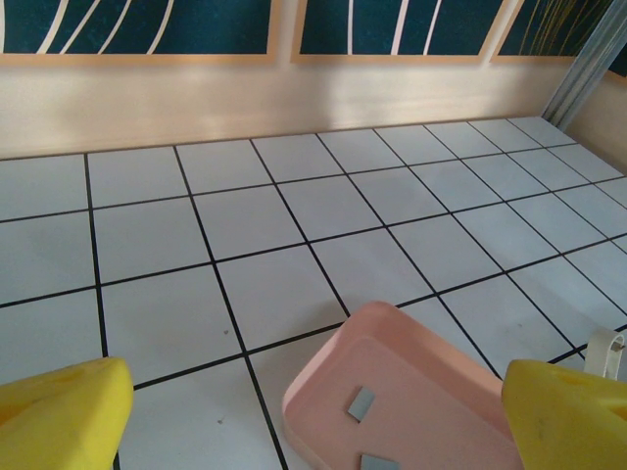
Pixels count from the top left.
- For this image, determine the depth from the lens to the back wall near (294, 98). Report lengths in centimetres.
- About 51.8 centimetres.
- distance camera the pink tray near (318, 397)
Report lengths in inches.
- Somewhere near 11.6 inches.
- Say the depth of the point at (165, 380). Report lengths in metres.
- 0.287 metres or so.
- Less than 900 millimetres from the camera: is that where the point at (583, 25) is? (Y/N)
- Y.
